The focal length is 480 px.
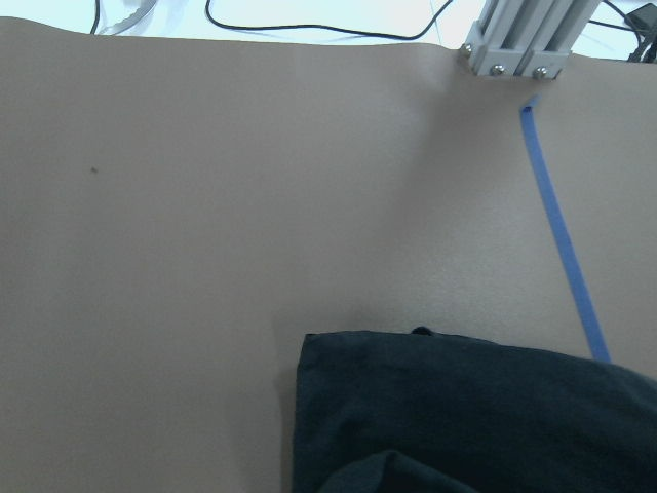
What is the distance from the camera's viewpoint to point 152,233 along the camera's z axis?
0.870 feet

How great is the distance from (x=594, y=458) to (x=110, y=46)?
0.370 metres

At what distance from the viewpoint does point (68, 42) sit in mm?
324

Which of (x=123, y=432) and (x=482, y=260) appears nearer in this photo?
(x=123, y=432)

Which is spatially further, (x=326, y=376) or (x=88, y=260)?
(x=88, y=260)

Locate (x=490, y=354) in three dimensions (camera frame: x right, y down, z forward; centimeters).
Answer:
(7.3, 4.8, 21.5)

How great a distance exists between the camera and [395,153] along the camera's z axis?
307mm

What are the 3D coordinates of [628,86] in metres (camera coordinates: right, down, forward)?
(0.226, -0.123, 0.359)

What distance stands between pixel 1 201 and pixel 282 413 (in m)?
0.195

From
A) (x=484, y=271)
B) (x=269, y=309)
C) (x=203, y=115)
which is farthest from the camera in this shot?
(x=203, y=115)

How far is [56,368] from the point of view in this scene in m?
0.226

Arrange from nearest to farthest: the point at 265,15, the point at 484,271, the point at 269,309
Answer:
the point at 269,309 < the point at 484,271 < the point at 265,15

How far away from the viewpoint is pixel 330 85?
0.330 meters

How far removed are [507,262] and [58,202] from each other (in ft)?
0.848

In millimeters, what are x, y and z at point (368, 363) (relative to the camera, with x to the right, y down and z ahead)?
(18, 51, 216)

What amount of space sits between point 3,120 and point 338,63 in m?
0.218

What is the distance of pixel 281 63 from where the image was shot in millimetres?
336

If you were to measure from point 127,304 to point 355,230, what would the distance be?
129mm

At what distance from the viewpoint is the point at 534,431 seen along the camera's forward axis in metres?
0.204

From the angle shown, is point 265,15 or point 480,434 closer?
point 480,434

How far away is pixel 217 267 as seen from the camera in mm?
259

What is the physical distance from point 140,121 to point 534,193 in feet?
0.830

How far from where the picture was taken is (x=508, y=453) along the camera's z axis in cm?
20.2
